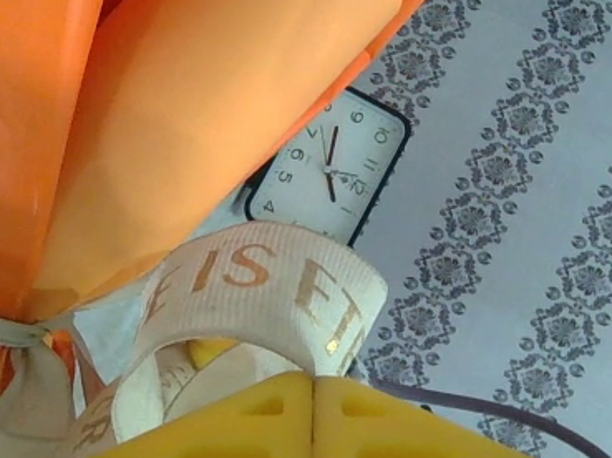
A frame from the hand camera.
Need to know the nearer one: the clock located at <327, 173> or the surface at <103, 123>.
Answer:
The surface at <103, 123>
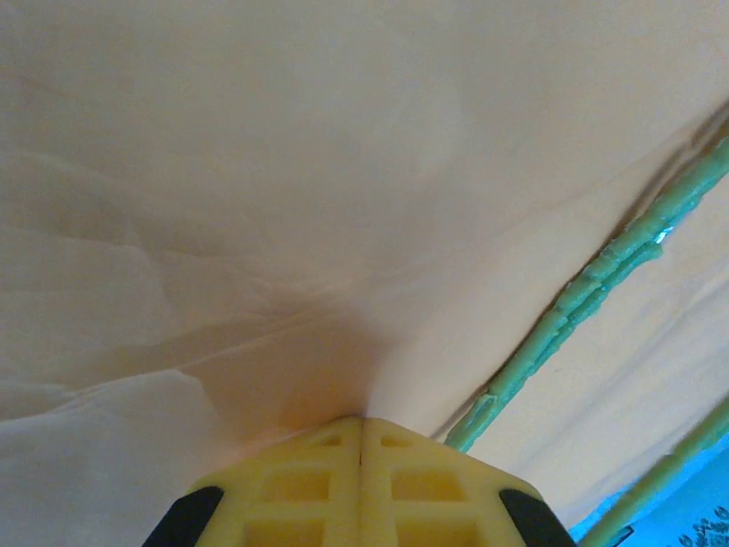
Need to know the nearer one: the surface at <576, 309> or the puckered orange paper located at <285, 171>.
Answer:
The puckered orange paper located at <285, 171>
